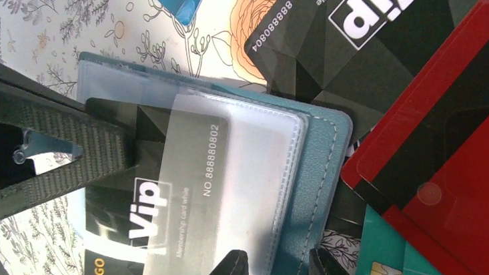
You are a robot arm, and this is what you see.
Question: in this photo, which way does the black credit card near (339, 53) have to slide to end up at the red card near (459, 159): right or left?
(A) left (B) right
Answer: B

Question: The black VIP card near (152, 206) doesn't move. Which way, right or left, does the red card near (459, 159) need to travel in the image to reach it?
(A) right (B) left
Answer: B

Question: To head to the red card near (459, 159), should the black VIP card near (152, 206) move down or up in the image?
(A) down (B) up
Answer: B

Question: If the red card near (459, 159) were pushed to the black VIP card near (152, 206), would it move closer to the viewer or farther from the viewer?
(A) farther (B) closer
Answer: A

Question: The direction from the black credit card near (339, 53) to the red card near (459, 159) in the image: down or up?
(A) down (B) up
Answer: A

